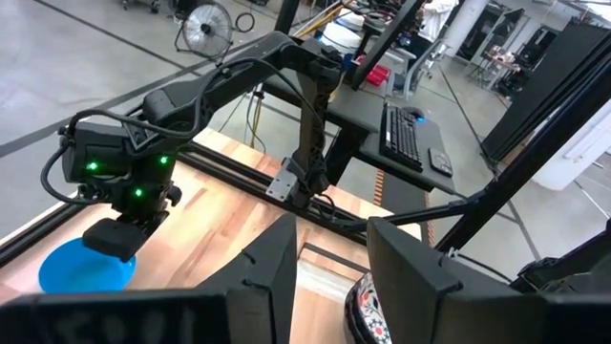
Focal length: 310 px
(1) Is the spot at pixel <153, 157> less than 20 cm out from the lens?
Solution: No.
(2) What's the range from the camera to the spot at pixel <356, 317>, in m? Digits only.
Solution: 0.385
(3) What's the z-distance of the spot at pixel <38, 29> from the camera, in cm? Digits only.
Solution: 269.4
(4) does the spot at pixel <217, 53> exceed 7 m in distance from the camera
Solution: No.
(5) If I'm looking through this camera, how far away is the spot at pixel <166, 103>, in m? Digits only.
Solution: 0.408
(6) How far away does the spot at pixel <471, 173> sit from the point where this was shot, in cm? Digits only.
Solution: 341.1
